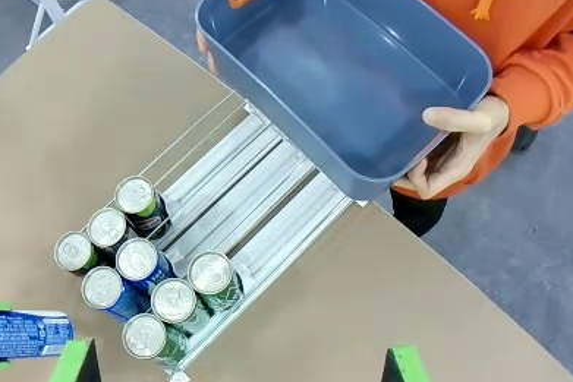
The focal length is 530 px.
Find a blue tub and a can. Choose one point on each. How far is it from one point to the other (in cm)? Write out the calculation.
Blue tub: at (331, 49), depth ≈ 60.8 cm
Can: at (179, 306), depth ≈ 58.8 cm
Difference in the image plane ≈ 35.3 cm
Depth difference = 60.8 − 58.8 = 2.0 cm
Straight-line distance = √(difference in the image plane² + depth difference²) = √(35.3² + 2.0²) = 35.4 cm
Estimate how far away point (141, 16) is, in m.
2.056
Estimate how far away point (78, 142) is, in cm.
85.0
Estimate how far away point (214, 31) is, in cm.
59.7
